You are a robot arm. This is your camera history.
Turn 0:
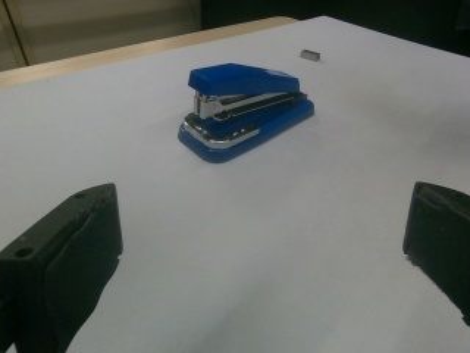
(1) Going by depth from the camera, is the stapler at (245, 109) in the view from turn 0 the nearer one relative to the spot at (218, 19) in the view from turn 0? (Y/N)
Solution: Y
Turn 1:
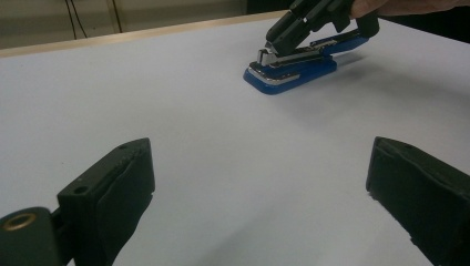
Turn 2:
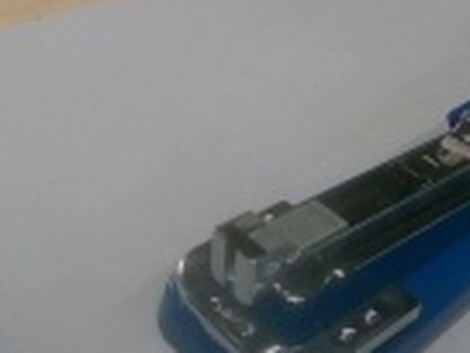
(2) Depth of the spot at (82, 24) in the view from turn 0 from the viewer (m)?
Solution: ~1.35m
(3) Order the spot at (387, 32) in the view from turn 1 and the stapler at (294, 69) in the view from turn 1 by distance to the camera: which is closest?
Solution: The stapler at (294, 69) in the view from turn 1
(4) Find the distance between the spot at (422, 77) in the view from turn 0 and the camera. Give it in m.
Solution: ~0.41m
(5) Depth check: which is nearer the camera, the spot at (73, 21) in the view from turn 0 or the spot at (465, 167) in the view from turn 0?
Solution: The spot at (465, 167) in the view from turn 0
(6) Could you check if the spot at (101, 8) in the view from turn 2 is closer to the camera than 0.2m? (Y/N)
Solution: N
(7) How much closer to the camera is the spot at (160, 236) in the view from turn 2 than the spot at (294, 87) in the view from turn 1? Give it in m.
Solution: 0.06m
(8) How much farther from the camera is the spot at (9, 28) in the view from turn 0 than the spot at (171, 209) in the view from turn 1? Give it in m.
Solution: 1.00m
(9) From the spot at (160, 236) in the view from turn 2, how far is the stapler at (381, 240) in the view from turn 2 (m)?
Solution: ~0.07m
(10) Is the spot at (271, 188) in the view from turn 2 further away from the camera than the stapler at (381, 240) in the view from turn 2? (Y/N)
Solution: Y
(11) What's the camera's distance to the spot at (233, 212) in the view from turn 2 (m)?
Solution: ~0.24m
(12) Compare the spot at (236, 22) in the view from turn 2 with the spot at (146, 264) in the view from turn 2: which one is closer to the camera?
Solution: The spot at (146, 264) in the view from turn 2
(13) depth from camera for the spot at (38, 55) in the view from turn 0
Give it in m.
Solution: ~1.28m
